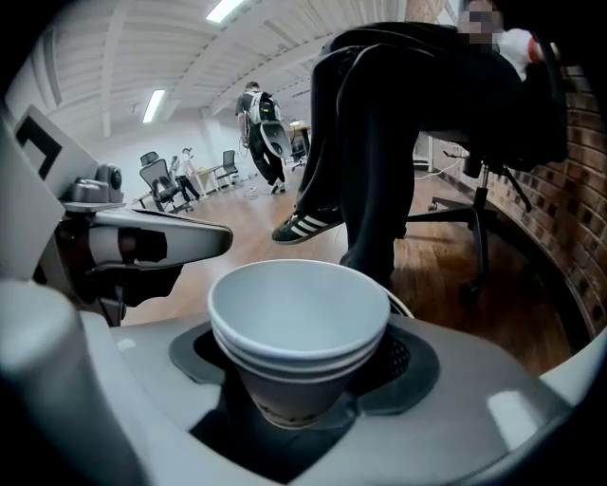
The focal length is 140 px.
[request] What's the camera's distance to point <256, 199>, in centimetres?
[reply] 157 cm.
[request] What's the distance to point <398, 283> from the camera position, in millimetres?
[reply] 369 mm.
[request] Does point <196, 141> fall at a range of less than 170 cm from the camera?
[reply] No.
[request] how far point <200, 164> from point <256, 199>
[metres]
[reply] 3.11 m.
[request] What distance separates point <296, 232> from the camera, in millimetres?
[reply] 396 mm.
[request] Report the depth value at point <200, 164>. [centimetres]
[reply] 315 cm.
